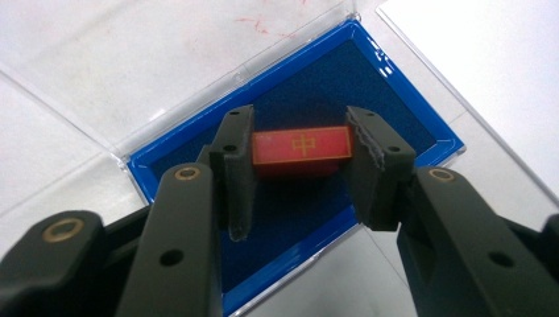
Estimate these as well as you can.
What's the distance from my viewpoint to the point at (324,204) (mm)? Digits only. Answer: 126
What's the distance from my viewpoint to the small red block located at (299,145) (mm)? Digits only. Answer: 92
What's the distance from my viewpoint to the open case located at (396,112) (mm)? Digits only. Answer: 134
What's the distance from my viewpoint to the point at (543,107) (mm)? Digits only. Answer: 147
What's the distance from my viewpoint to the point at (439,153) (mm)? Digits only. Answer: 129
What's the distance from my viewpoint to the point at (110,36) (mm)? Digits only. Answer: 164
